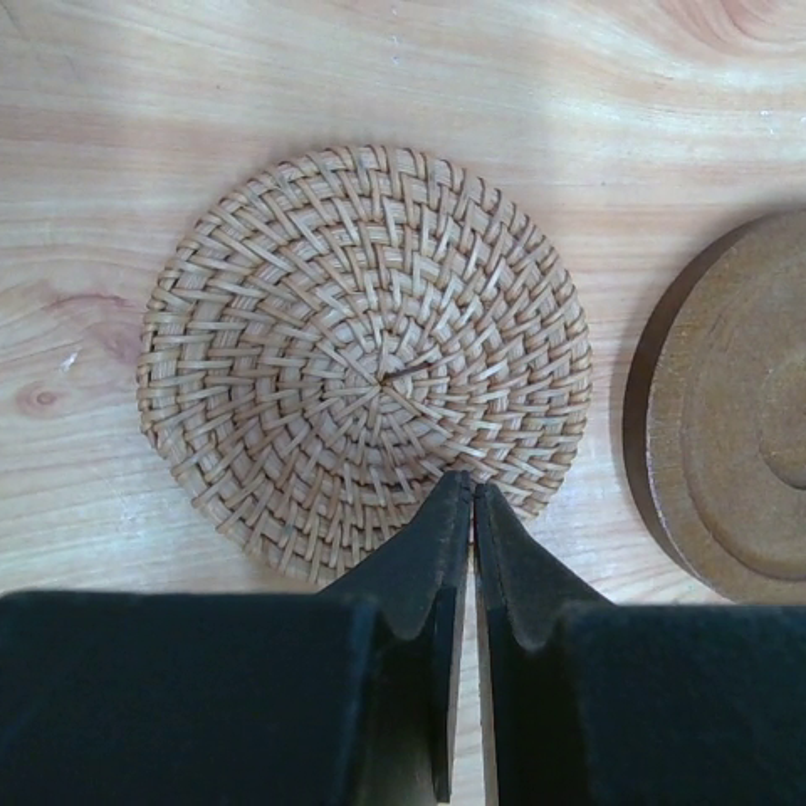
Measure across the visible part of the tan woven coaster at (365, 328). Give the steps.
True size ≈ 9.8 cm
Opposite edges: (143, 424), (571, 285)
Size in pixels = √((571 - 143)² + (424 - 285)²) = 450 px
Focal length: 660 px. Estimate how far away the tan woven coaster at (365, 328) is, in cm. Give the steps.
Depth = focal length × true size / size in pixels = 660 × 9.8 / 450 = 14.4 cm
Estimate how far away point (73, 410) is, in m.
0.135
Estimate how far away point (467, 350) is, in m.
0.147
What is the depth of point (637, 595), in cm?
17.7
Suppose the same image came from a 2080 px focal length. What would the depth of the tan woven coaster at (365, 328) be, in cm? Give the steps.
Depth = focal length × true size / size in pixels = 2080 × 9.8 / 450 = 45.3 cm
